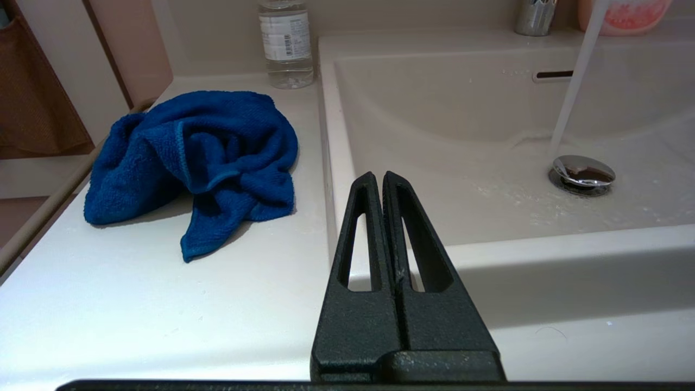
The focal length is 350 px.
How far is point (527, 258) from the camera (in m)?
0.176
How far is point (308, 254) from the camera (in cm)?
23.6
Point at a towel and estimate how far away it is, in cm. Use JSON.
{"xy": [207, 151], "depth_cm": 26.4}
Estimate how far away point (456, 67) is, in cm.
44.2
